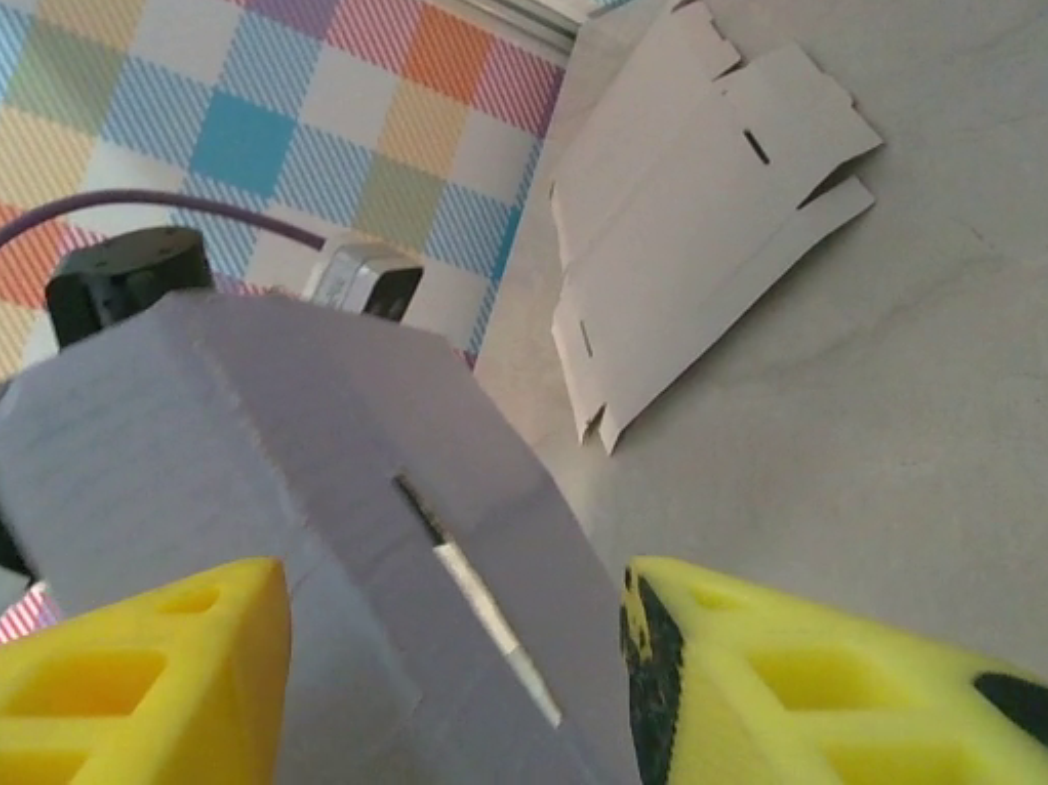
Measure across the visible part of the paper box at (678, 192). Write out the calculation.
True size ≈ 27.1 cm
Endpoints: (555, 309), (813, 66)
Size in pixels = √((813 - 555)² + (309 - 66)²) = 354 px
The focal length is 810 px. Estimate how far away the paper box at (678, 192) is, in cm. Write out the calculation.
Distance = focal length × true size / size in pixels = 810 × 27.1 / 354 = 62.0 cm
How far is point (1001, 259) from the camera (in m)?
0.370
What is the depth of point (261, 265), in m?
0.833
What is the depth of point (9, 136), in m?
0.747
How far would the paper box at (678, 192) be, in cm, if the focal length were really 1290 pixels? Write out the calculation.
Distance = focal length × true size / size in pixels = 1290 × 27.1 / 354 = 98.8 cm
